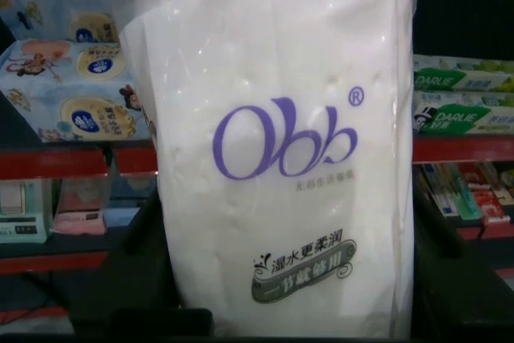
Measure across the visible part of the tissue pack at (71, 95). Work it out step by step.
Real size ~ 11.3 cm
Opposite edges: (70, 42), (72, 140)
Apparent size = sqrt((72 - 70)**2 + (140 - 42)**2) = 98 px
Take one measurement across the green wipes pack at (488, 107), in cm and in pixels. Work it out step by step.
Real size ~ 5.9 cm
Opposite edges: (488, 93), (488, 133)
Apparent size = 133 - 93 = 40 px
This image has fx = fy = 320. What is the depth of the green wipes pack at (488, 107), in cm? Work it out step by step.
Depth = focal length * real size / apparent size = 320 * 5.9 / 40 = 47.2 cm
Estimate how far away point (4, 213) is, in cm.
72.8
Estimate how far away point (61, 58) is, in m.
0.346
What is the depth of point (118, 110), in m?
0.357
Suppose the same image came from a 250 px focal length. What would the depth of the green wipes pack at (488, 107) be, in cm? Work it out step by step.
Depth = focal length * real size / apparent size = 250 * 5.9 / 40 = 36.9 cm
